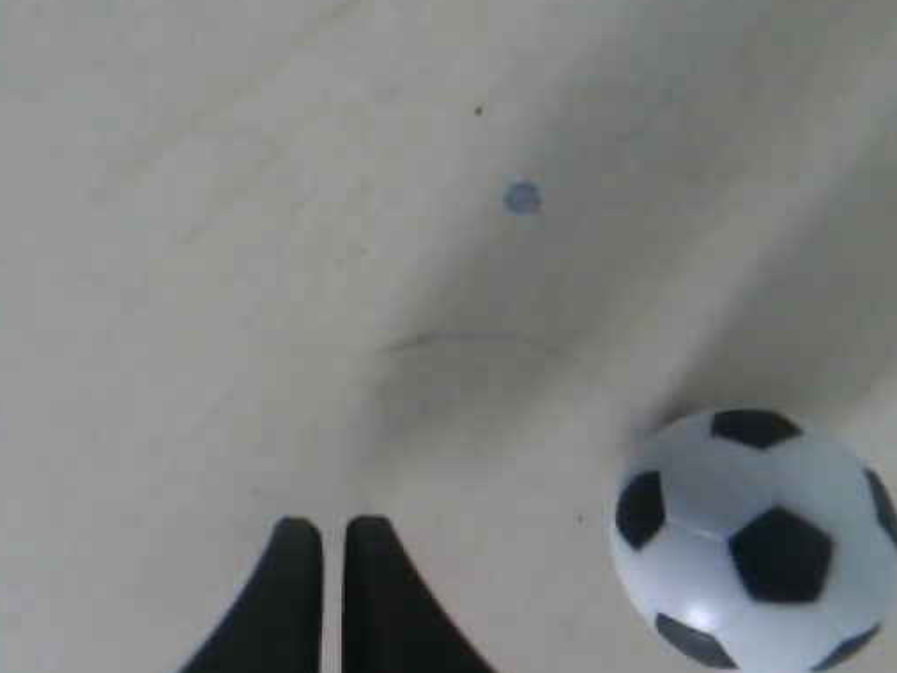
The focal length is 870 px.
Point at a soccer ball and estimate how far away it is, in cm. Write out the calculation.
Position in the image: (758, 535)
Endpoints: (727, 670), (789, 421)
Apparent size = √((789 - 727)² + (670 - 421)²) = 257 px
Physical size ≈ 3.2 cm
Depth = focal length × physical size / apparent size = 870 × 3.2 / 257 = 10.8 cm
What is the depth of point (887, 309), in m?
0.128
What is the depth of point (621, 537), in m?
0.116
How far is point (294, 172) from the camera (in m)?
0.108
